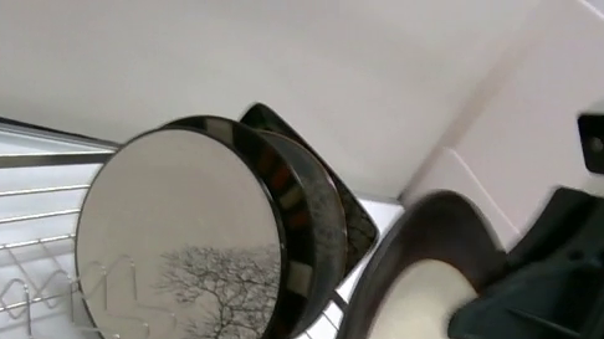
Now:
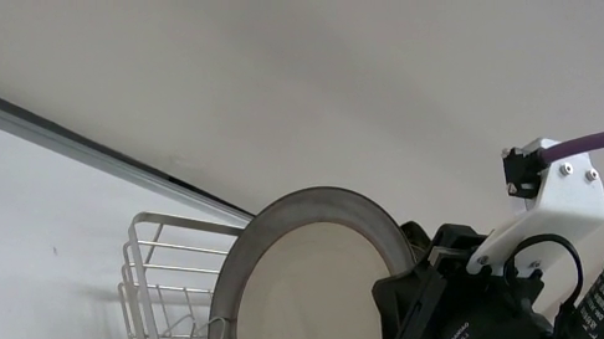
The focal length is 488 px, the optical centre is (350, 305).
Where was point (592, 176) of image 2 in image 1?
moved
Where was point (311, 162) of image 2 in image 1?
[116, 52]
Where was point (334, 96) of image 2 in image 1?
out of view
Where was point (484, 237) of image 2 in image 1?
moved
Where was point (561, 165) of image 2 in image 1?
moved
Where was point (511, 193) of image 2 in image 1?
moved
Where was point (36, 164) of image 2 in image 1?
out of view
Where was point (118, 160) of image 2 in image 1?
out of view
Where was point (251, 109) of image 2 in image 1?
out of view
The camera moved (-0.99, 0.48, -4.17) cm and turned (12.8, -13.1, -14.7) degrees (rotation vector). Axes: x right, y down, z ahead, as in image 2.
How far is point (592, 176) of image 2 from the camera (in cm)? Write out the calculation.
Same point in image 1: it moved, so can't triangulate
Estimated depth ≈ 24.6 cm
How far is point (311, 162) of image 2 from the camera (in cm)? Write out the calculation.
Same point in image 1: (116, 52)
Lens distortion: small
Corrected for the turn = (116, 52) rotated by (-12.8, 13.1, 14.7) degrees = (302, 159)
Disparity in x = 302 - 311 = -9 px, too small to triangulate
Estimated depth ≈ 68.1 cm
